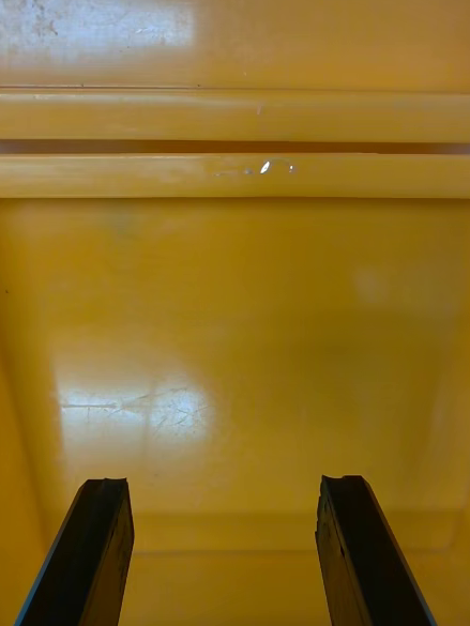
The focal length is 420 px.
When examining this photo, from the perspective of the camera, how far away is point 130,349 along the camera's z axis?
240 mm

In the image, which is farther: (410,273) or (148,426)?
(148,426)

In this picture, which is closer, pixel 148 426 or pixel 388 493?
pixel 148 426

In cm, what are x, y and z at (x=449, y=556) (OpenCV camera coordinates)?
(15.4, 17.5, 31.0)

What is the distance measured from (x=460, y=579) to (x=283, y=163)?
0.314 meters

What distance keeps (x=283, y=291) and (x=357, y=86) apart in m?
0.105

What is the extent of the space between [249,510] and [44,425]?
0.149 metres

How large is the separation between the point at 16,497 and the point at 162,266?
17.2cm

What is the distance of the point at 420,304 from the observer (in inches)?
9.21

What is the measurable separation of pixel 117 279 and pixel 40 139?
9.3 centimetres

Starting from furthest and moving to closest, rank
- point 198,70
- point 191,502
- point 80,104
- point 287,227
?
point 191,502, point 287,227, point 198,70, point 80,104

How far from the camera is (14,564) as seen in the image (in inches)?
10.23

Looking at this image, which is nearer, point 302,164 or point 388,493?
point 302,164

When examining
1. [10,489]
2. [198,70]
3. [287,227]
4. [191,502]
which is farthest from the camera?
[191,502]

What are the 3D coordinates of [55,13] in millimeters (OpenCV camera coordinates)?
(-77, -129, 171)

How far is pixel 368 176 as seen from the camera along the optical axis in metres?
0.143

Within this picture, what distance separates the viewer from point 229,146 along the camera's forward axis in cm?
14.0

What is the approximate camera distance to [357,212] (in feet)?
0.695

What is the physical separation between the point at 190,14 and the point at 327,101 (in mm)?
87

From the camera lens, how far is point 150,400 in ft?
0.837

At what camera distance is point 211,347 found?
0.241m

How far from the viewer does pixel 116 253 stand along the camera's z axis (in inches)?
8.52

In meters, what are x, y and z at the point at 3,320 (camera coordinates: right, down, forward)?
(-0.128, 0.004, 0.230)
